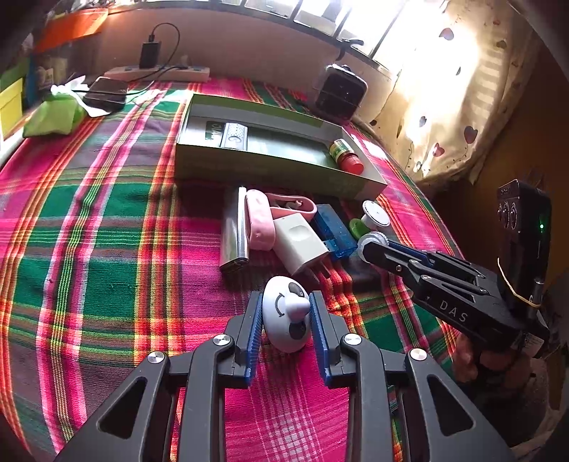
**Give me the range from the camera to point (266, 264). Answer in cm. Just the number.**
15.7

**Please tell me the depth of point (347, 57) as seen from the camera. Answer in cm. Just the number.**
46.7

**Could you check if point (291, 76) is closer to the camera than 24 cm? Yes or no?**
no

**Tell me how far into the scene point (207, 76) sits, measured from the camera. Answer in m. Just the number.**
0.363

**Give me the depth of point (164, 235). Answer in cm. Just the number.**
13.9

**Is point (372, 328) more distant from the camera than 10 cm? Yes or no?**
yes

